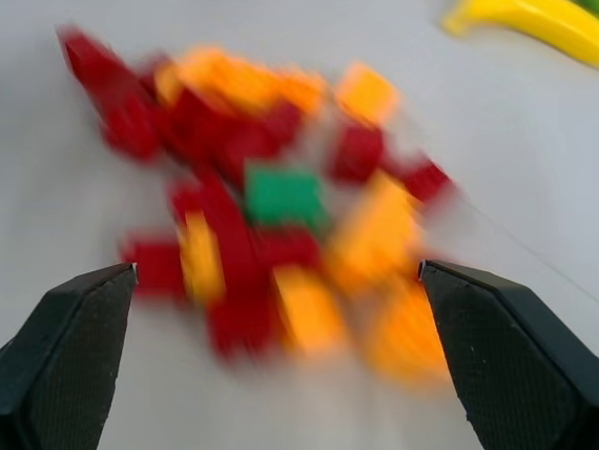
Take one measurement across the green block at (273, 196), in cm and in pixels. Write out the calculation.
Physical span ≈ 3.8 cm
Endpoints: (245, 194), (320, 200)
Span in the image = √((320 - 245)² + (200 - 194)²) = 75 px
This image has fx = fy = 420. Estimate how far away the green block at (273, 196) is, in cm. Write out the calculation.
Distance = focal length · physical span / span in the image = 420 · 3.8 / 75 = 21.3 cm
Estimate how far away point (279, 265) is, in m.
0.187
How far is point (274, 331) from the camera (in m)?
0.177
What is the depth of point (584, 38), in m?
0.398
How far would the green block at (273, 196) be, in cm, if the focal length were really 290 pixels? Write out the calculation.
Distance = focal length · physical span / span in the image = 290 · 3.8 / 75 = 14.7 cm
